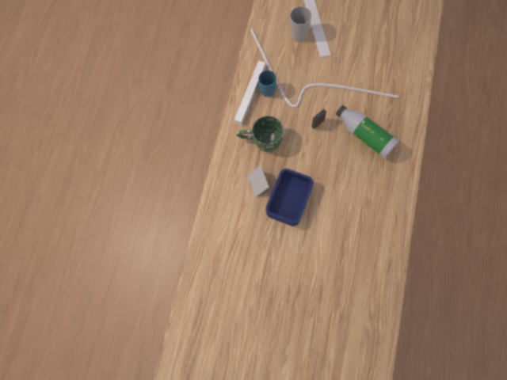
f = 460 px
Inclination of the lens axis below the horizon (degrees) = 73
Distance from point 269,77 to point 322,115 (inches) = 7
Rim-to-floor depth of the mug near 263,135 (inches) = 2
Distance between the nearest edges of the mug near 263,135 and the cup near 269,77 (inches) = 3
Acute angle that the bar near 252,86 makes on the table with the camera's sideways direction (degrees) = 70
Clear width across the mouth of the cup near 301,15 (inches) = 2
